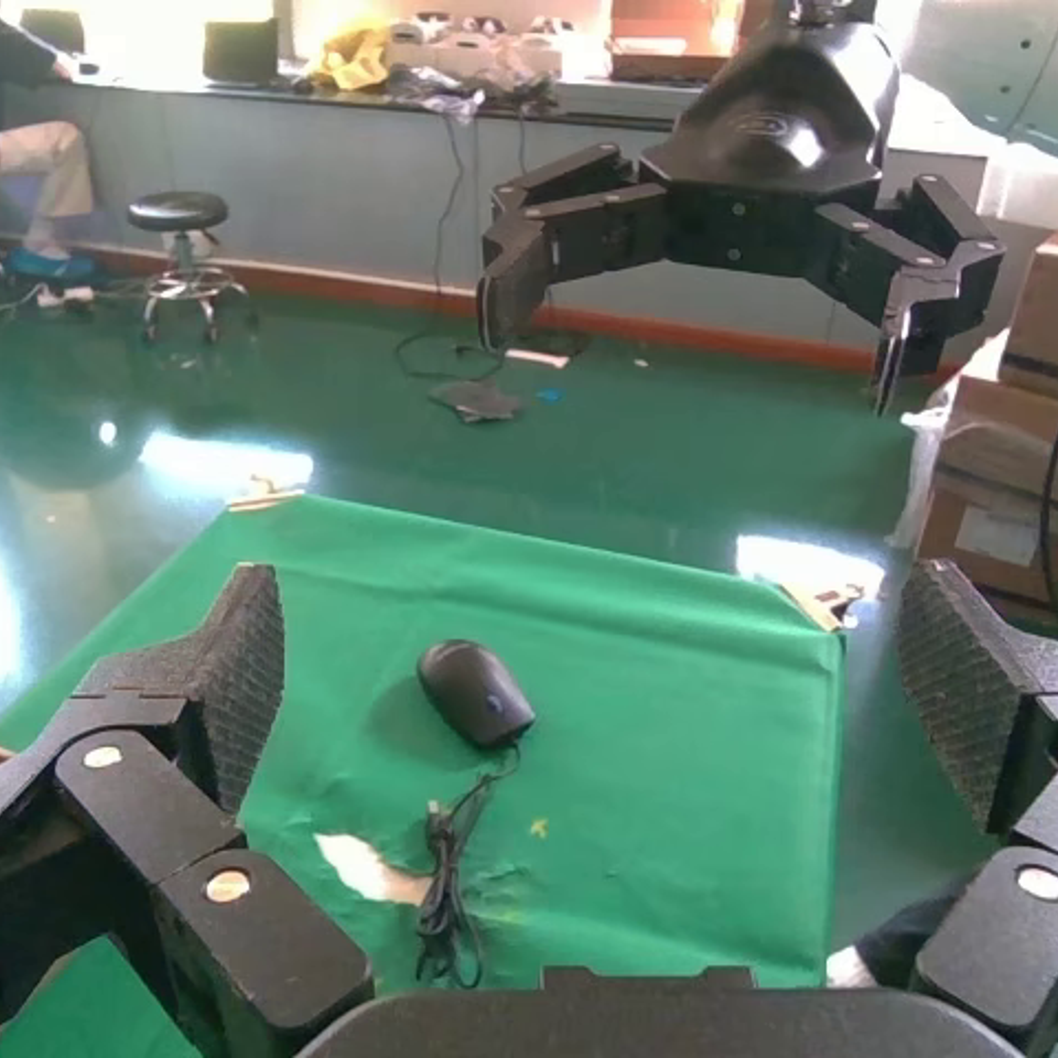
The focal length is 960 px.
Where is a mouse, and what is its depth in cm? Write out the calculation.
Position in the image: (470, 684)
Opposite edges: (442, 641), (507, 744)
Apparent size = √((507 - 442)² + (744 - 641)²) = 122 px
Physical size ≈ 8.8 cm
Depth = focal length · physical size / apparent size = 960 · 8.8 / 122 = 69.2 cm
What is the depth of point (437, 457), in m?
2.346
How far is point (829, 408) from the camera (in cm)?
264.7
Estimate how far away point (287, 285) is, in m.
3.288
